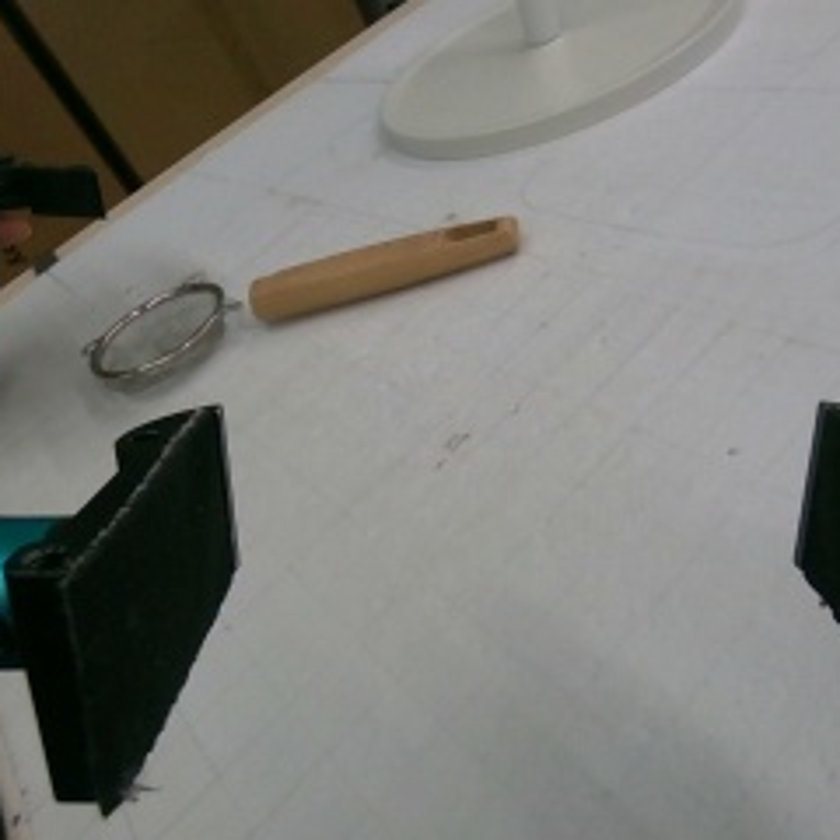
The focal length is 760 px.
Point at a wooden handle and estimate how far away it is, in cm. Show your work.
Position in the image: (418, 257)
Edges: (249, 304), (516, 231)
Apparent span = √((516 - 249)² + (304 - 231)²) = 277 px
True span ≈ 11.9 cm
Distance = focal length · true span / apparent span = 760 · 11.9 / 277 = 32.6 cm
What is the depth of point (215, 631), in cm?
22.4
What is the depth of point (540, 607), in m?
0.187
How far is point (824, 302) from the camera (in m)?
0.220
